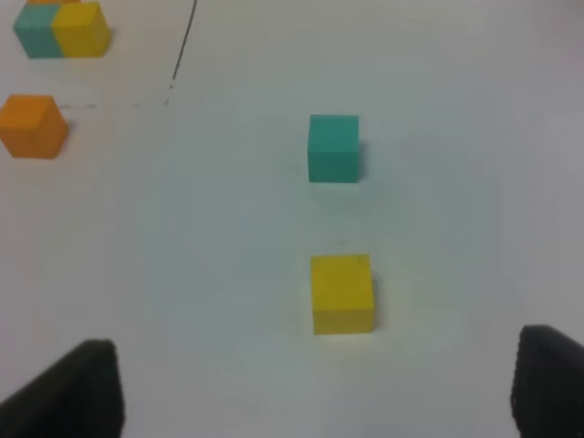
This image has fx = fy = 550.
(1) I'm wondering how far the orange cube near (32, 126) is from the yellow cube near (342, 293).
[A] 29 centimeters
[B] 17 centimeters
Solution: [A]
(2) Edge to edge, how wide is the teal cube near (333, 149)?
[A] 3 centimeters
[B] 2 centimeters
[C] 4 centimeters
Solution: [C]
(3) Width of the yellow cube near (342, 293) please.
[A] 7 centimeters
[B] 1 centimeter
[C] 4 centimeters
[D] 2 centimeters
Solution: [C]
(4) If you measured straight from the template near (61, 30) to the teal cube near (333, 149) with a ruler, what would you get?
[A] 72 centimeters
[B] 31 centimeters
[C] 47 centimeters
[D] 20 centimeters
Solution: [B]
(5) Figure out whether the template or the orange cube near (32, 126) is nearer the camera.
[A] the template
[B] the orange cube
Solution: [B]
